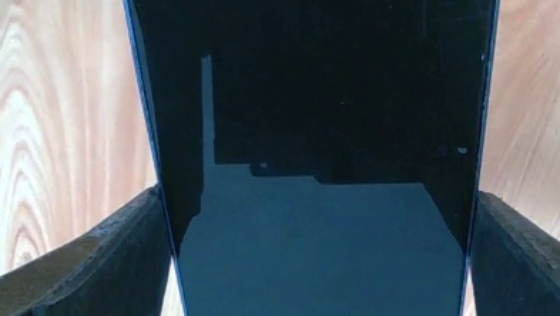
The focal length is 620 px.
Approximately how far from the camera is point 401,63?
4.64 inches

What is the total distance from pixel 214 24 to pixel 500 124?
5.79 inches

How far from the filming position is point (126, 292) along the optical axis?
0.112m

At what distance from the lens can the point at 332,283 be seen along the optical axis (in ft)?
0.487

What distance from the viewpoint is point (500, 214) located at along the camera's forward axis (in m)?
0.125

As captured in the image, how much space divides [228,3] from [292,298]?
0.074 m

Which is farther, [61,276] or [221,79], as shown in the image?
[221,79]

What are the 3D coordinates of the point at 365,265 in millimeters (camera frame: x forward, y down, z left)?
(145, 25, -20)

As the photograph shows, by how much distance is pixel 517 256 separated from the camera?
0.109m

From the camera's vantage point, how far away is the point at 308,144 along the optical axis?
128 mm

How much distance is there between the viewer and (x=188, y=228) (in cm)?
14.2

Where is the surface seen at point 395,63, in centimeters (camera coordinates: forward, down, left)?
(11.8, -1.8, -2.3)

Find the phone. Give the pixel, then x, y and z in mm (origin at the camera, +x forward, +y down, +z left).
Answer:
(312, 40), at (116, -22, -6)

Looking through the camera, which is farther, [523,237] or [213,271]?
[213,271]

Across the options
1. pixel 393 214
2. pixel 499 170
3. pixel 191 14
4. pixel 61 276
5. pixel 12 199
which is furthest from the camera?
pixel 12 199

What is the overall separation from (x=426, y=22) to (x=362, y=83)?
0.056 ft

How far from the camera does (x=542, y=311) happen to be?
0.318 feet
